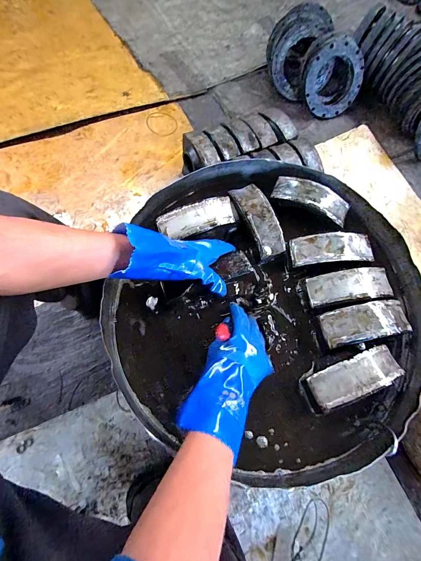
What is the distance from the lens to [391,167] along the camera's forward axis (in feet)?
3.602

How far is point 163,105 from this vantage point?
1.122m

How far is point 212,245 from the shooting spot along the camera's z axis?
1.611 ft

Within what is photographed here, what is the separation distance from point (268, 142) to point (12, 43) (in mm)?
1202

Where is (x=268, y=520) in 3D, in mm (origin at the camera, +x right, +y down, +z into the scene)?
(149, 621, 701)

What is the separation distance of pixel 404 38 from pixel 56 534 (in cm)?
165.9

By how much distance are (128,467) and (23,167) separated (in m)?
1.027

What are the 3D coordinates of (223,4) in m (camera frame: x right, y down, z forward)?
(0.062, -1.353, 1.333)

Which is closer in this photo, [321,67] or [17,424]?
[17,424]

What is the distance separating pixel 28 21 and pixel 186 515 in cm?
177.9

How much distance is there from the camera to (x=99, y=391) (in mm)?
740

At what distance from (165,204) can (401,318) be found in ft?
1.592

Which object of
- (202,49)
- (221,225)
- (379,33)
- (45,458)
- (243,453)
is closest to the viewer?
(243,453)

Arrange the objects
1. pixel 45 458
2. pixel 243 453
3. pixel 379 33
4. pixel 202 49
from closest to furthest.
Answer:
pixel 243 453, pixel 45 458, pixel 379 33, pixel 202 49

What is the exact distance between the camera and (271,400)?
1.536 ft

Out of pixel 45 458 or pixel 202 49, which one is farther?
pixel 202 49

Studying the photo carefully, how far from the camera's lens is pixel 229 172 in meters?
0.576

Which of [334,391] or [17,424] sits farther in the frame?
[17,424]

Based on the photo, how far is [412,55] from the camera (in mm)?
1010

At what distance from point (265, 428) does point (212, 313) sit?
213mm

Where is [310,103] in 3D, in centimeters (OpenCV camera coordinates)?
(41.2, -72.7, 111.4)

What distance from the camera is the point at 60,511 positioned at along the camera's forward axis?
0.342 metres

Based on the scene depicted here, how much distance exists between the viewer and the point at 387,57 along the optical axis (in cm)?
105.3
